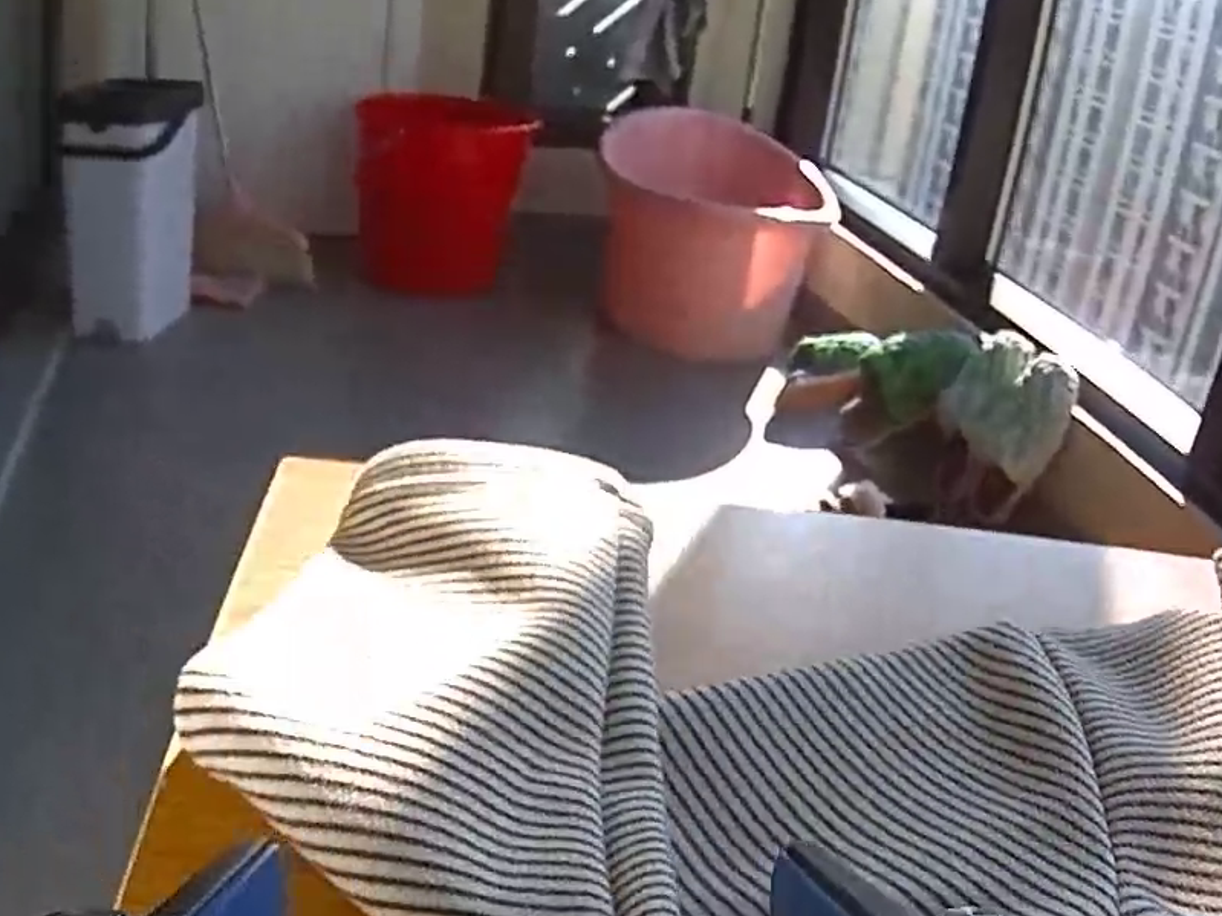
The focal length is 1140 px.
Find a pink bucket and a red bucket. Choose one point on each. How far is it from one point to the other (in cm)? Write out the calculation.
Pink bucket: at (719, 213), depth ≈ 173.6 cm
Red bucket: at (439, 164), depth ≈ 186.3 cm
Difference across the image ≈ 47.4 cm
Depth difference = 186.3 - 173.6 = 12.7 cm
Straight-line distance = sqrt(difference across the image^2 + depth difference^2) = sqrt(47.4^2 + 12.7^2) = 49.1 cm
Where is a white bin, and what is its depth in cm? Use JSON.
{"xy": [124, 136], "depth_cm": 151.9}
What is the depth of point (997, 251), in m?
1.737
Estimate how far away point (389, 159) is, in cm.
188.3
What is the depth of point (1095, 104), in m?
1.449
